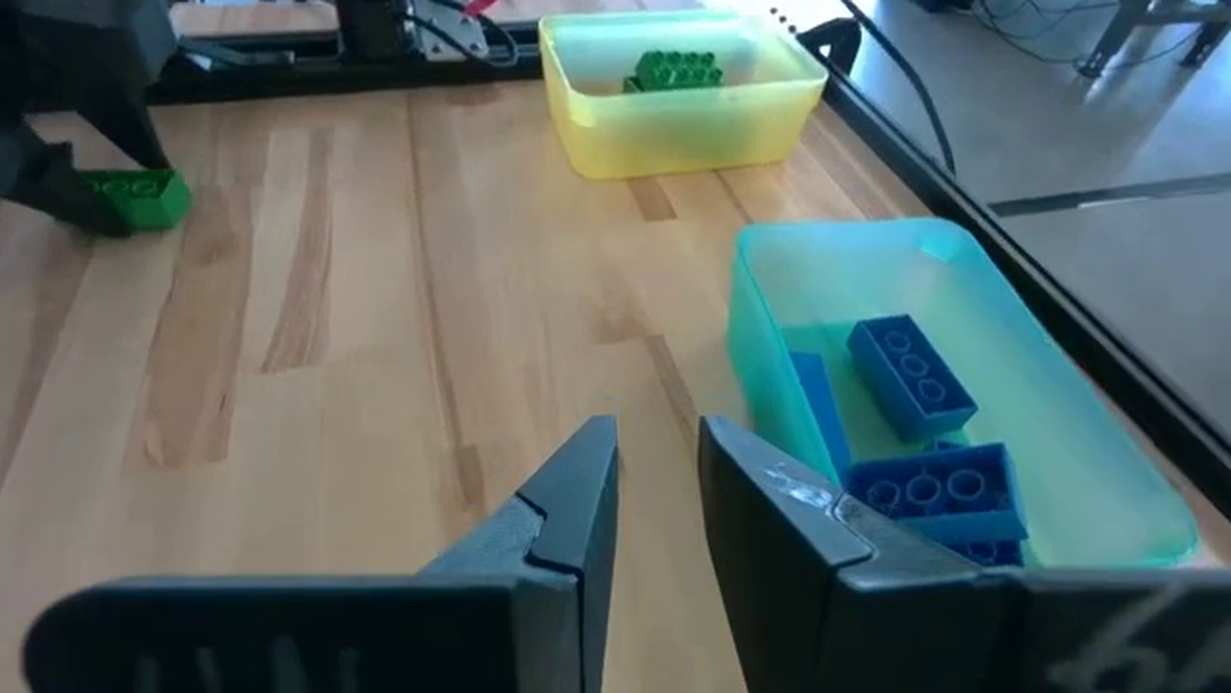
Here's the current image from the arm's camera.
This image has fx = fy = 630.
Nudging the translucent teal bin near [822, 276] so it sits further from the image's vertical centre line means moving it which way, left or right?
Right.
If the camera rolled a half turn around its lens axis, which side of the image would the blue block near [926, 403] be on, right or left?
Left.
